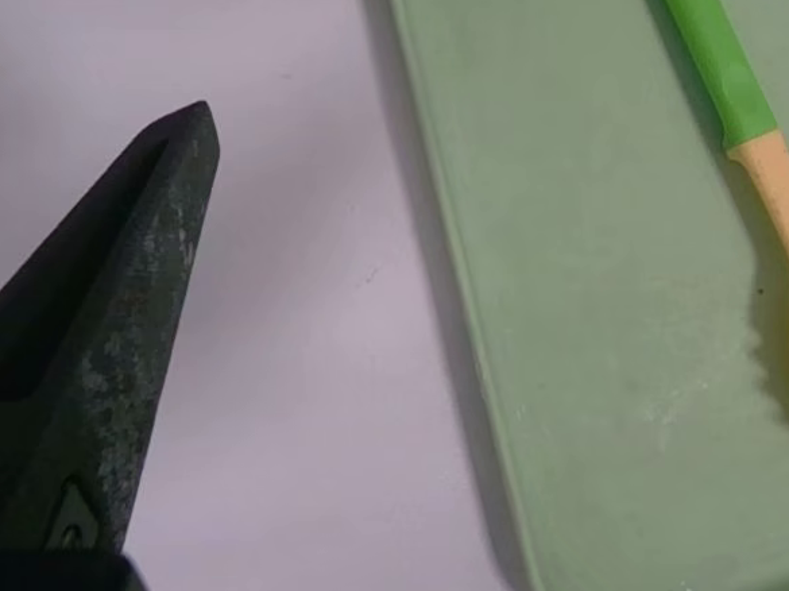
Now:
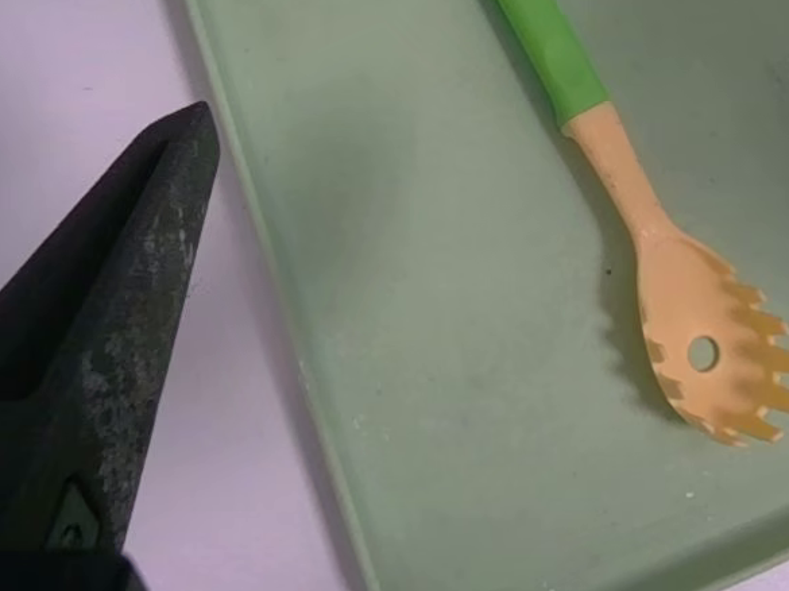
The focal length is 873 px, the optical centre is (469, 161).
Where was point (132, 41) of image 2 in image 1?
[333, 34]
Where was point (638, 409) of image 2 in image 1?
[780, 425]
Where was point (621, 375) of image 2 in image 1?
[765, 391]
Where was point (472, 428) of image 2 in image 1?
[626, 428]
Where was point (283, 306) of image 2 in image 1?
[461, 298]
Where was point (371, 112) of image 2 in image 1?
[551, 121]
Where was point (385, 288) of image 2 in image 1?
[553, 288]
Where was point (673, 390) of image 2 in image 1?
out of view
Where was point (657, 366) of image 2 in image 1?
out of view
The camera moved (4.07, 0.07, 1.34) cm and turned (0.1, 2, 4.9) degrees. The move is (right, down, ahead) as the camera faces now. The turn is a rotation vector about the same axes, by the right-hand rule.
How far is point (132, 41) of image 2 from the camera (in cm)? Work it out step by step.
Match in image 1: (333, 34)
Lens distortion: small
Corrected for the turn = (333, 34) rotated by (-0.1, -2, -4.9) degrees = (291, 48)
Shift in x = 291 - 132 = 159 px
Pixels from centre = 291 - 469 = -178 px
Depth = (focal length × move right - pixels from centre × move ahead) / shift = (873 × 4.07 - (-178) × 1.34) / 159 = (3553.11 - (-238.52)) / 159 = 3791.63 / 159 = 23.8 cm
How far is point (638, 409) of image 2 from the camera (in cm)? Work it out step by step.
Match in image 1: (780, 425)
Lens distortion: small
Corrected for the turn = (780, 425) rotated by (-0.1, -2, -4.9) degrees = (767, 398)
Shift in x = 767 - 638 = 129 px
Pixels from centre = 767 - 469 = 298 px
Depth = (focal length × move right - pixels from centre × move ahead) / shift = (873 × 4.07 - 298 × 1.34) / 129 = (3553.11 - 399.32) / 129 = 3153.79 / 129 = 24.4 cm
